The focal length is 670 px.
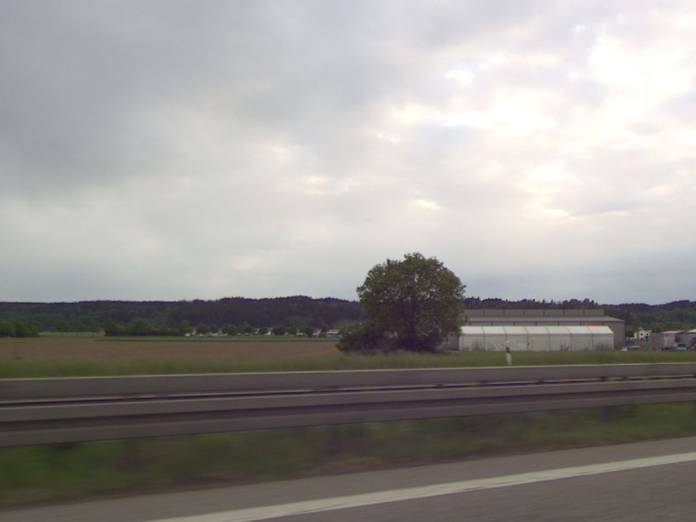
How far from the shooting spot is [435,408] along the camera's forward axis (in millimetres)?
7360

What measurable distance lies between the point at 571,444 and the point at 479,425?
3.66ft

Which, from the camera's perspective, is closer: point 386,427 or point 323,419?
point 323,419

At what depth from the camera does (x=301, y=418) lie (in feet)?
22.0

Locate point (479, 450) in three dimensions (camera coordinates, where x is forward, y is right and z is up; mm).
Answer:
(7215, 1474, -2023)

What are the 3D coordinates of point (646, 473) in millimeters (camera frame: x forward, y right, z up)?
(6275, 2994, -2040)

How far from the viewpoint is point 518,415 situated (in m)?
8.97

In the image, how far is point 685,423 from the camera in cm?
859

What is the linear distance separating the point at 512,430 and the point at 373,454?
82.4 inches

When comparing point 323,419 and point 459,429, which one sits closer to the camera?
point 323,419

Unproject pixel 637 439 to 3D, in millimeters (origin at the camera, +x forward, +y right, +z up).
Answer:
(7884, 3631, -2145)

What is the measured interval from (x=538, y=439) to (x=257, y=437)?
3234mm

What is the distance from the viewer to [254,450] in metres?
6.99

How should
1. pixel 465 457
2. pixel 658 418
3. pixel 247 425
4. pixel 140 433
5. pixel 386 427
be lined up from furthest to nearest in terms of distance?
pixel 658 418 > pixel 386 427 > pixel 465 457 > pixel 247 425 > pixel 140 433

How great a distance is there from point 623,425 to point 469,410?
7.52ft

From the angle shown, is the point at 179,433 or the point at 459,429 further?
the point at 459,429

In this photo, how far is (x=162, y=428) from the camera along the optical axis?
6.20 metres

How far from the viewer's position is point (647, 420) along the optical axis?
29.1 ft

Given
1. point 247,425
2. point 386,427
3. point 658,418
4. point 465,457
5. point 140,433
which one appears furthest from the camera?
point 658,418

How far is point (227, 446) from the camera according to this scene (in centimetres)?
696

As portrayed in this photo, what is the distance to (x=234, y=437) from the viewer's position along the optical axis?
24.6 feet

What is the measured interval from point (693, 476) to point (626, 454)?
965 millimetres

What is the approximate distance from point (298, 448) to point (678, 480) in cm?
394
